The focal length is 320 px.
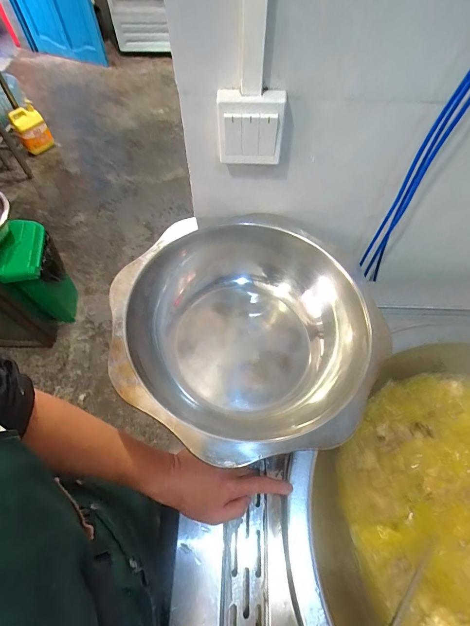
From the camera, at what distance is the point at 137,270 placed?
48.1 centimetres

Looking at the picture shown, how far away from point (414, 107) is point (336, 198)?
0.147 metres

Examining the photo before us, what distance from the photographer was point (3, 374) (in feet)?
1.031

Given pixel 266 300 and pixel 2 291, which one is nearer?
pixel 266 300

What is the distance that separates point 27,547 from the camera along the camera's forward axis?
179mm

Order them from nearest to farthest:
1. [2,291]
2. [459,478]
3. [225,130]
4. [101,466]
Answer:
1. [101,466]
2. [225,130]
3. [459,478]
4. [2,291]

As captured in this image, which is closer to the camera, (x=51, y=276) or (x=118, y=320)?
(x=118, y=320)

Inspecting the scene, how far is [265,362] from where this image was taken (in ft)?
1.758

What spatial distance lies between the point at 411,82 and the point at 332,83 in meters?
0.093

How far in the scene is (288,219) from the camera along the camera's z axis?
54.7 centimetres

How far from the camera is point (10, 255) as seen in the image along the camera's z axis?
1.210 metres

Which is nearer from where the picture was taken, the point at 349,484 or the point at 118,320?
the point at 118,320

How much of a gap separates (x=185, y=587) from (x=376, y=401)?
15.23 inches

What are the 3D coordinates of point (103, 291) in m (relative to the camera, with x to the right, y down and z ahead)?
(-0.699, -0.115, 1.689)

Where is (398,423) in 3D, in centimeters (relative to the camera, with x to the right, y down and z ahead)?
(27.2, 18.4, 52.6)

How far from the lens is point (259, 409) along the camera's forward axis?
1.582 feet

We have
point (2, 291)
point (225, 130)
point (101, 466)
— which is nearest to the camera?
point (101, 466)

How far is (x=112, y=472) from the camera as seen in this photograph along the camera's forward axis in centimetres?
36.8

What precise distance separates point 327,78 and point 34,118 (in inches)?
94.01

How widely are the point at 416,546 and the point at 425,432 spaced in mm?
165

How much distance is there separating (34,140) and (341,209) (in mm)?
2397

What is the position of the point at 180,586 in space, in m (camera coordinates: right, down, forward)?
(-0.066, 0.332, 0.385)

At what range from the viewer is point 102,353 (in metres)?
1.519
